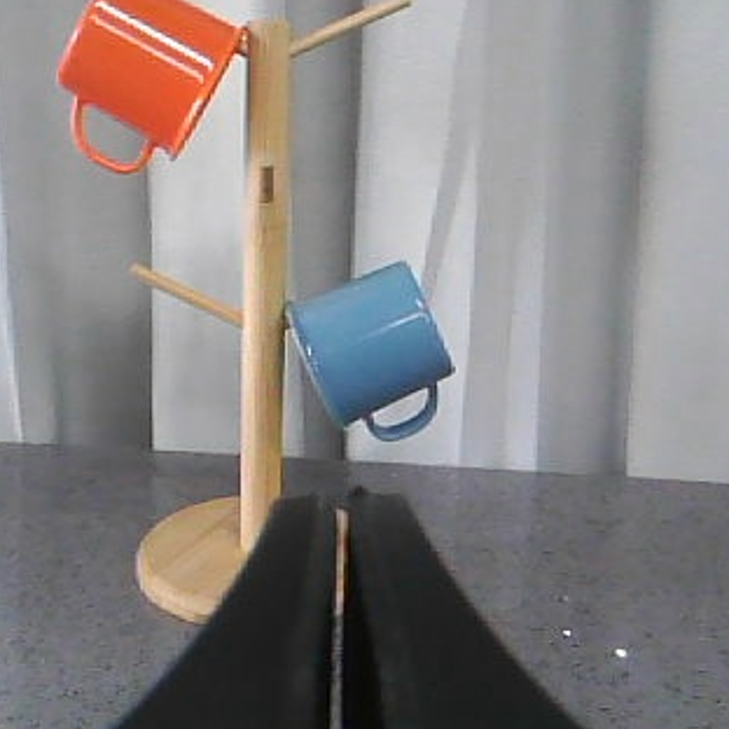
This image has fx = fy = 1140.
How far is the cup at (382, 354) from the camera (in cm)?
57.0
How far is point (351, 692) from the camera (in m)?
0.10
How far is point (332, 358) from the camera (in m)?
0.56
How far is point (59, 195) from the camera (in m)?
0.75
